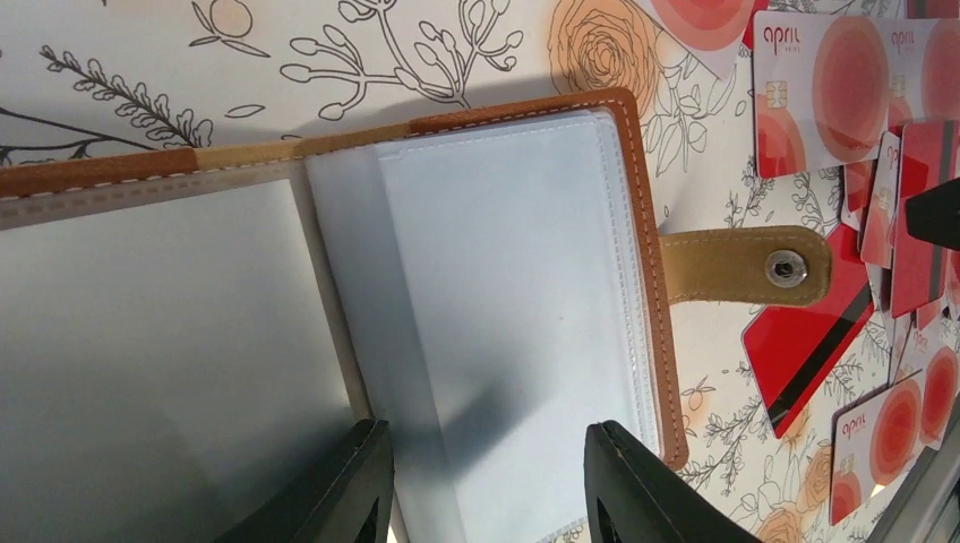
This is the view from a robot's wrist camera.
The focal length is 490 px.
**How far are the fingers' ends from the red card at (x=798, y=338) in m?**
0.154 metres

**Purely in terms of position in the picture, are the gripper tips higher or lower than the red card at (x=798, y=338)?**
lower

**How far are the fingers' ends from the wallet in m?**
0.038 metres

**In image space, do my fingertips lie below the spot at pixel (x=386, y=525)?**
no

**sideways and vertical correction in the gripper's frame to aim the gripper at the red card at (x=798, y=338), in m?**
0.120 metres to the right / 0.033 metres down

